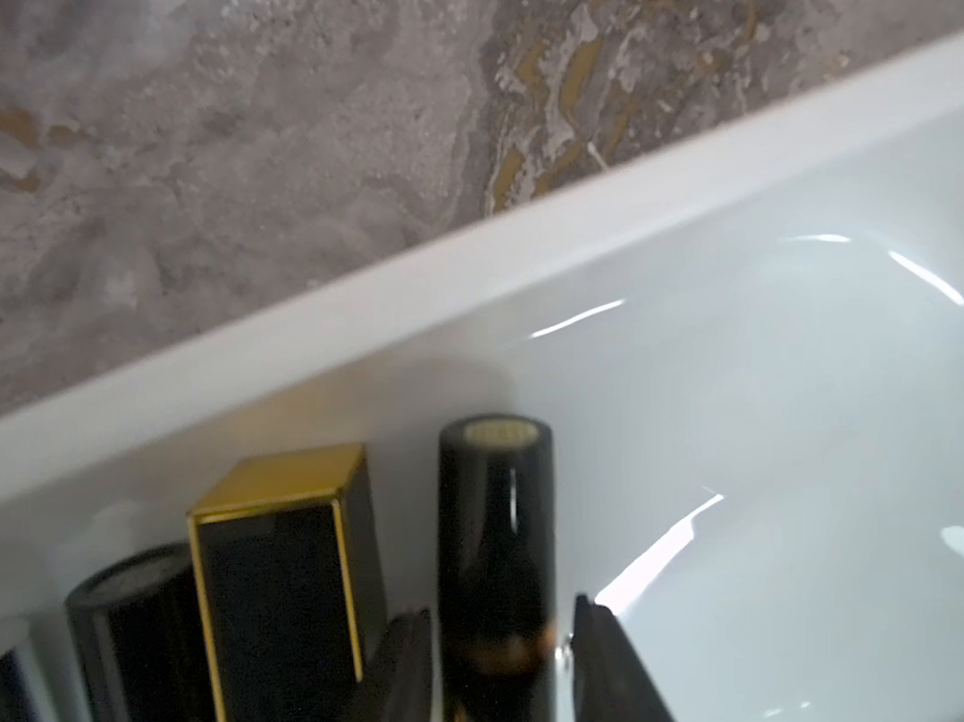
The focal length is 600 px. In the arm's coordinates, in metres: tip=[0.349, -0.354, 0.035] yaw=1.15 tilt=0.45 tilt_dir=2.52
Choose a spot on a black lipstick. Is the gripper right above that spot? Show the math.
Black lipstick: pixel (495, 515)
Where the gripper would land: (501, 632)
Error right in the image ≈ -0.001 m
Error up in the image ≈ 0.019 m
Image right, in the arm's axes = (cos(yaw), sin(yaw)) = (cos(1.15), sin(1.15)) = (0.408, 0.913)
Image up, in the arm's axes = (-sin(yaw), cos(yaw)) = (-0.913, 0.408)
Move = error right * image right + error up * image up = -0.001 * (0.408, 0.913) + 0.019 * (-0.913, 0.408) = (-0.018, 0.007) m
Target = tip + move = (0.349, -0.354) + (-0.018, 0.007) = (0.331, -0.347) m
Length of the move = sqrt((-0.018)^2 + 0.007^2) = 0.019 m
Lined up (within 0.02 m)? 0.019 < 0.02, so yes
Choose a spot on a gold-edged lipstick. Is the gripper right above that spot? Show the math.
Gold-edged lipstick: pixel (276, 580)
Where the gripper would land: (501, 632)
Error right in the image ≈ -0.033 m
Error up in the image ≈ 0.012 m
Image right, in the arm's axes = (cos(yaw), sin(yaw)) = (cos(1.15), sin(1.15)) = (0.408, 0.913)
Image up, in the arm's axes = (-sin(yaw), cos(yaw)) = (-0.913, 0.408)
Move = error right * image right + error up * image up = -0.033 * (0.408, 0.913) + 0.012 * (-0.913, 0.408) = (-0.024, -0.025) m
Target = tip + move = (0.349, -0.354) + (-0.024, -0.025) = (0.325, -0.379) m
Length of the move = sqrt((-0.024)^2 + (-0.025)^2) = 0.035 m
Lined up (within 0.02 m)? 0.035 >= 0.02, so no
